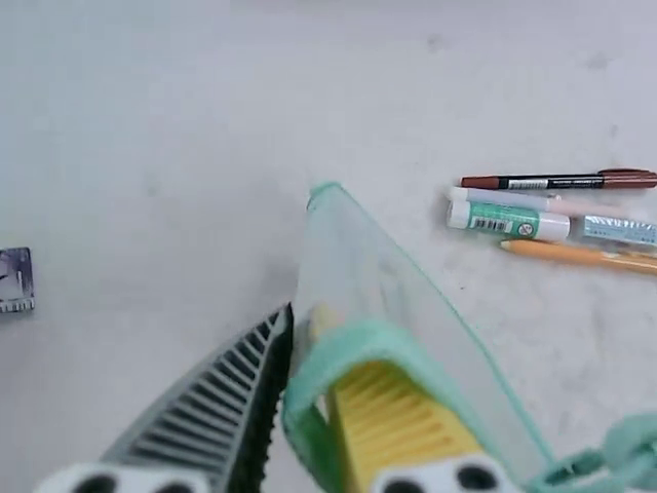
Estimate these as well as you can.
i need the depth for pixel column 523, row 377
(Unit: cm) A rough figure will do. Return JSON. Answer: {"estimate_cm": 30}
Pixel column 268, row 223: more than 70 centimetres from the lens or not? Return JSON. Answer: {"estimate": false}
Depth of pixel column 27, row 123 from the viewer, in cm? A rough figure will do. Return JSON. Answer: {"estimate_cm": 39}
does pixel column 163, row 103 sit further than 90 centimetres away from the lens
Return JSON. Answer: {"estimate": false}
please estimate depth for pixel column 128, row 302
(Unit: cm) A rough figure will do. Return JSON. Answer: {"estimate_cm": 34}
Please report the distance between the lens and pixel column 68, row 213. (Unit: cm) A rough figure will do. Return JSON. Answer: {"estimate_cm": 37}
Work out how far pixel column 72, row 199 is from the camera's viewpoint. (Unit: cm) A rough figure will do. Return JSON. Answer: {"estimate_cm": 37}
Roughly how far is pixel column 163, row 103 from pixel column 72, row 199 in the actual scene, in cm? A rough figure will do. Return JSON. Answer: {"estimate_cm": 11}
